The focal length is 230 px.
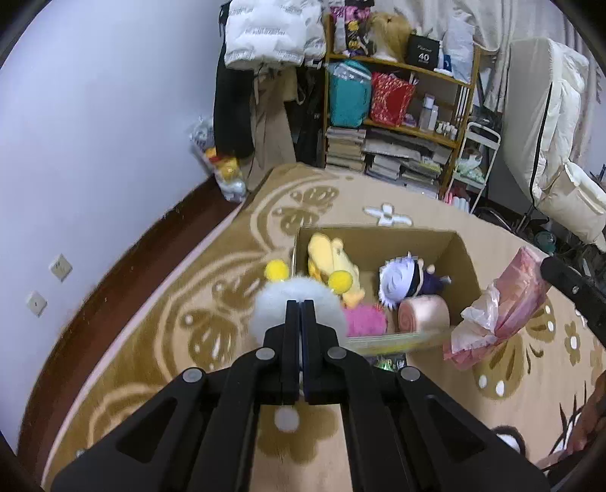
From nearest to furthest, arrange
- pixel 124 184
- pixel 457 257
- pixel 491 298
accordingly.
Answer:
pixel 491 298, pixel 457 257, pixel 124 184

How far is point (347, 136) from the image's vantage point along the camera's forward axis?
3.411 feet

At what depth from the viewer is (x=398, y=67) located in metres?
0.754

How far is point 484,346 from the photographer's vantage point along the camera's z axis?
0.148m

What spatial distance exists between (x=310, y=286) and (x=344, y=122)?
1.066m

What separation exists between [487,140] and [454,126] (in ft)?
0.635

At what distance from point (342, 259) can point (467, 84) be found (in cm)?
105.2

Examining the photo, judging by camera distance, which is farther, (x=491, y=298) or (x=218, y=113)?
(x=218, y=113)

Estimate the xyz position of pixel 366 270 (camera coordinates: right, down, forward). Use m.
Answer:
(0.108, 0.037, 0.368)

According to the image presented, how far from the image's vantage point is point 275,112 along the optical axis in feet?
3.184

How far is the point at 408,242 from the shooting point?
12.28 inches

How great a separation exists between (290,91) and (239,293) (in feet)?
3.278

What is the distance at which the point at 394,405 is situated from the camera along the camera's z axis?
0.060m

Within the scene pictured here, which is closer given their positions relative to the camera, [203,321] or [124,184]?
[203,321]

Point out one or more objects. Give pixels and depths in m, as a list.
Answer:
- yellow bear plush (331, 263): 0.279 m
- cluttered shelf (402, 125): 0.958 m
- pink roll (424, 314): 0.250 m
- open cardboard box (464, 254): 0.273 m
- beige patterned rug (171, 314): 0.335 m
- white-haired doll (402, 282): 0.307 m

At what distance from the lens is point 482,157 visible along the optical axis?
873 mm

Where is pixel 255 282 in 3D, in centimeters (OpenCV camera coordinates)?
(-7.3, 5.9, 37.6)

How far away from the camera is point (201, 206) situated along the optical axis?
4.098 feet
